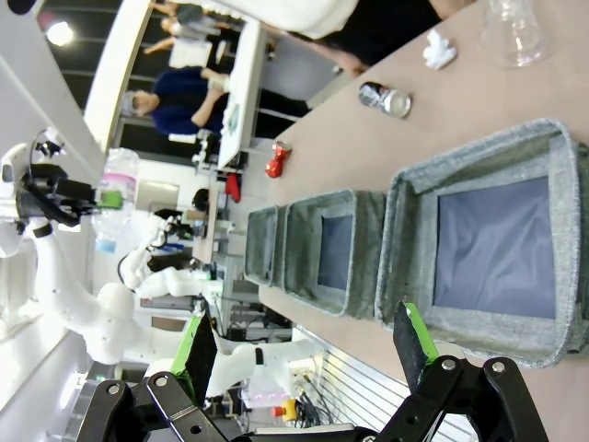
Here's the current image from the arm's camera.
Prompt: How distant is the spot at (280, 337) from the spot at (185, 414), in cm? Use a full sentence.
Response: The Euclidean distance from the spot at (185, 414) to the spot at (280, 337) measures 262 centimeters.

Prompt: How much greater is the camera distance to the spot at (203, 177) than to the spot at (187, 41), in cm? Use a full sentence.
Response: The depth offset of the spot at (203, 177) relative to the spot at (187, 41) is 124 centimeters.

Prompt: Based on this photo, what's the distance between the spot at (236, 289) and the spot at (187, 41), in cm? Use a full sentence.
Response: The straight-line distance between the spot at (236, 289) and the spot at (187, 41) is 443 centimeters.

